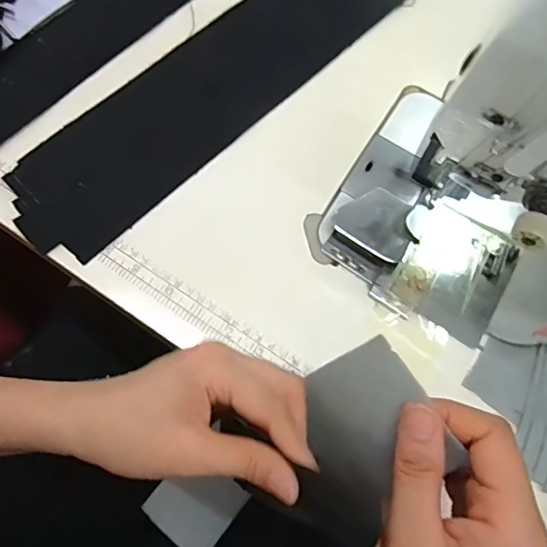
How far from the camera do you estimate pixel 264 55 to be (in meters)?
0.426

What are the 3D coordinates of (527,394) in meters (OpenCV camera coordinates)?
(0.174, 0.082, 0.371)

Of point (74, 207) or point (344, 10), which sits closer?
point (74, 207)

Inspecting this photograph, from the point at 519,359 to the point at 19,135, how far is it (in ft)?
1.362

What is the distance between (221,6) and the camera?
438 millimetres

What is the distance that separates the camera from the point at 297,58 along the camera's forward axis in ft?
1.413

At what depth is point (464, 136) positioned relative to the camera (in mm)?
297

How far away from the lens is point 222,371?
26.2 centimetres

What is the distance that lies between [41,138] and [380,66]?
298 millimetres

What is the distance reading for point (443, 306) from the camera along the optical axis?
383 millimetres

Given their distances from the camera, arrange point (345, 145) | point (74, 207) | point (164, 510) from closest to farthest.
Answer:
point (74, 207)
point (345, 145)
point (164, 510)

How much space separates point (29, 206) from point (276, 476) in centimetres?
25.4

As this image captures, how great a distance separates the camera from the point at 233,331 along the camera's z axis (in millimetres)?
358

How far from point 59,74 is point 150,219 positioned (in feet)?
0.502

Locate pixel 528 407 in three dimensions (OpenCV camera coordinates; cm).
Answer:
(17.2, 9.0, 36.7)

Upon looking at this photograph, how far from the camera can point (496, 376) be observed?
37.6 centimetres

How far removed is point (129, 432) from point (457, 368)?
0.237 metres

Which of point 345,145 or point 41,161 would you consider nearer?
point 41,161

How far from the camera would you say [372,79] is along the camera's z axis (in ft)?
1.432

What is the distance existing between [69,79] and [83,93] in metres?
0.018

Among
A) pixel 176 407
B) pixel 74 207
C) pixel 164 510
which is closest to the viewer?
pixel 176 407

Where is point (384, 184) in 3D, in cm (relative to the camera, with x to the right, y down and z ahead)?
(8.9, -7.4, 41.0)

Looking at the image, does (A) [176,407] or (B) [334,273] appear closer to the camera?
(A) [176,407]
